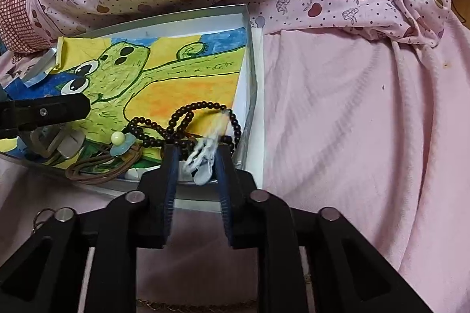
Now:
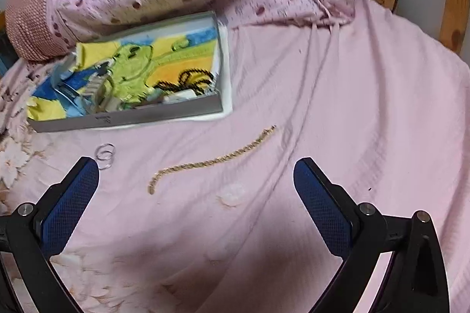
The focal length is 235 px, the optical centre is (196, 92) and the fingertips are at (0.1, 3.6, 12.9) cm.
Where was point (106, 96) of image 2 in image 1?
[63, 129]
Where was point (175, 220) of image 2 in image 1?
out of view
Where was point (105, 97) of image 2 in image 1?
[60, 130]
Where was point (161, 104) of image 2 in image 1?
[123, 175]
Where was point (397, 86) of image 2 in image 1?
out of view
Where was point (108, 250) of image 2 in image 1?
out of view
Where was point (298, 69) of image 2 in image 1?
[386, 128]
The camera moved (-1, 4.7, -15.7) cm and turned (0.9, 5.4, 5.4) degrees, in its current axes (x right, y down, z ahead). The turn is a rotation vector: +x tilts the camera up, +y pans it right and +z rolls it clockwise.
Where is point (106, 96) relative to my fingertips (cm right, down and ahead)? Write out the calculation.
In image 1: (63, 129)
Lens distortion: too large to triangulate
Estimated depth: about 34.8 cm
Right of the camera: about -13.9 cm
Down from the camera: about 0.7 cm
From the fingertips = (right, down, depth) - fingertips = (-13.9, 0.7, 34.8) - (0.1, 3.6, 12.9) = (-14.0, -2.9, 21.9) cm
Between the fingers? no
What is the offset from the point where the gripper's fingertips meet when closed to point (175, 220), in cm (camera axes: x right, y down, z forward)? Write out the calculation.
In image 1: out of view, so can't triangulate
Estimated depth: about 19.4 cm
Right of the camera: about -1.9 cm
Down from the camera: about 11.9 cm
From the fingertips = (right, down, depth) - fingertips = (-1.9, 11.9, 19.4) - (0.1, 3.6, 12.9) = (-2.0, 8.3, 6.5) cm
Between the fingers? no
